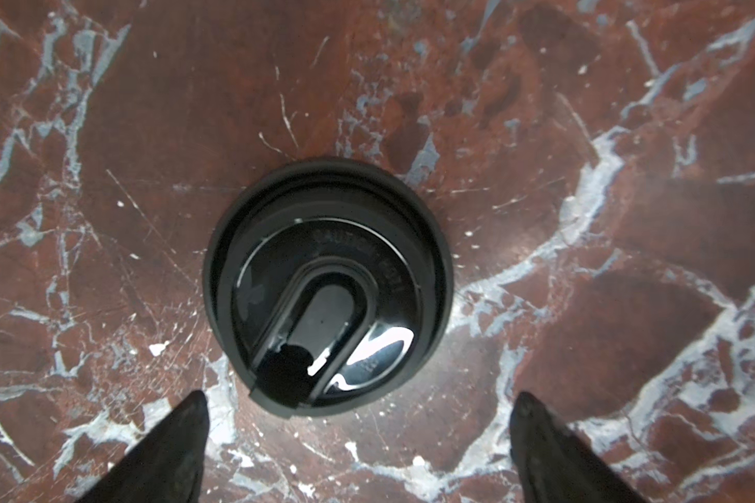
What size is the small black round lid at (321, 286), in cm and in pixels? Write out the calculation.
True size ≈ 8.2 cm
Edge pixels: (221, 346), (434, 220)
Size in the image = √((434 - 221)² + (346 - 220)²) = 247 px
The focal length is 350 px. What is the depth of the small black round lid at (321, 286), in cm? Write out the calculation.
Distance from the camera = focal length · true size / size in the image = 350 · 8.2 / 247 = 11.6 cm
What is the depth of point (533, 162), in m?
0.123
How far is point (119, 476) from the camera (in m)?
0.066
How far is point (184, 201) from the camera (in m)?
0.125
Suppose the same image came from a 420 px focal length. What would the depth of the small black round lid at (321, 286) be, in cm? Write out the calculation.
Distance from the camera = focal length · true size / size in the image = 420 · 8.2 / 247 = 13.9 cm
